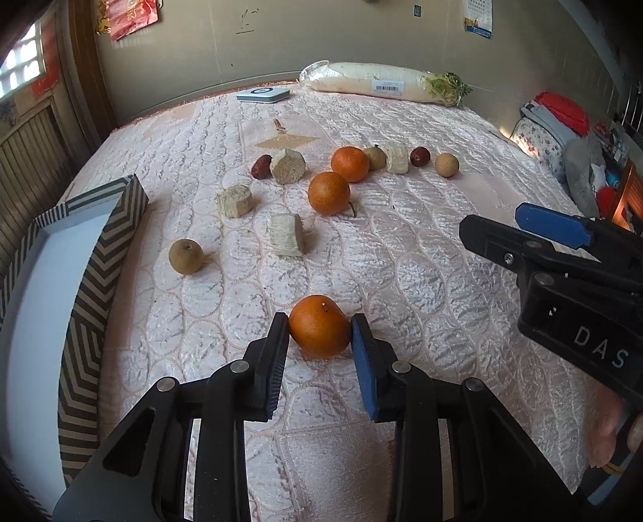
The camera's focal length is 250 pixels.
1. closest to cam between the surface at 408,264 and the surface at 259,383?
The surface at 259,383
2. Which of the orange near 319,331 and the surface at 115,318 is at the greater distance from the camera? Not visible? Then just say 'can't see it'.
The surface at 115,318
